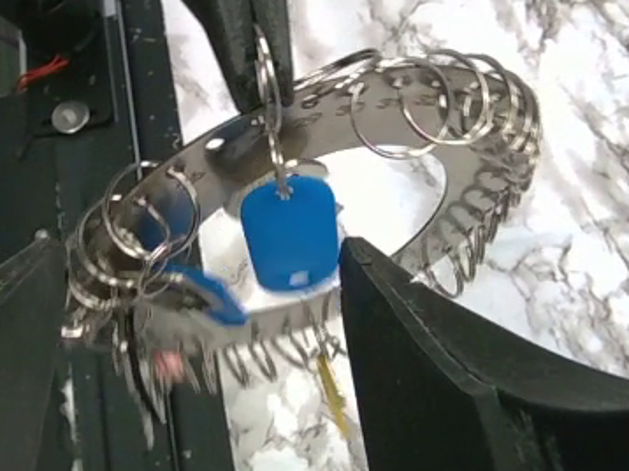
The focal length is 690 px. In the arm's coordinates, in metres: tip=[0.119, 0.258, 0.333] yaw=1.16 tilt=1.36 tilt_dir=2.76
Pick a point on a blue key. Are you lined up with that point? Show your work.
Blue key: pixel (290, 232)
Where the gripper would land if lowered straight down: (281, 434)
Error right in the picture ≈ 0.020 m
Error up in the picture ≈ 0.005 m
Picture right, in the arm's axes = (cos(yaw), sin(yaw)) = (cos(1.16), sin(1.16)) = (0.399, 0.917)
Picture up, in the arm's axes = (-sin(yaw), cos(yaw)) = (-0.917, 0.399)
Move = error right × picture right + error up × picture up = 0.020 × (0.399, 0.917) + 0.005 × (-0.917, 0.399) = (0.003, 0.020) m
Goal = tip + move = (0.119, 0.258) + (0.003, 0.020) = (0.122, 0.278) m
Distance to move = √(0.003² + 0.020²) = 0.02022 m
Lined up (within 0.02 m)? 0.02022 ≥ 0.02, so no
